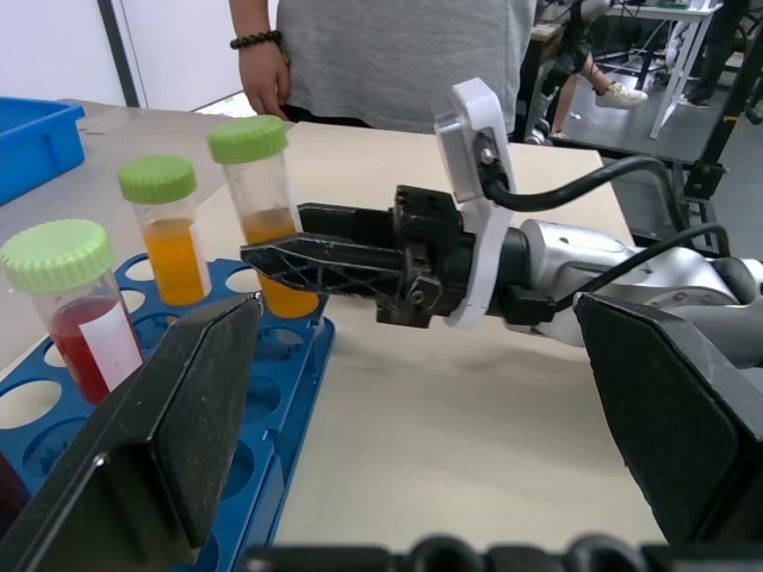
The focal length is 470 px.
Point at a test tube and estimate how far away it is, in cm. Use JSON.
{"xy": [157, 184], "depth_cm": 21.9}
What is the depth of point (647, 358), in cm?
7.7
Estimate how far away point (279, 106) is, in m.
0.735
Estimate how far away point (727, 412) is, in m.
0.061
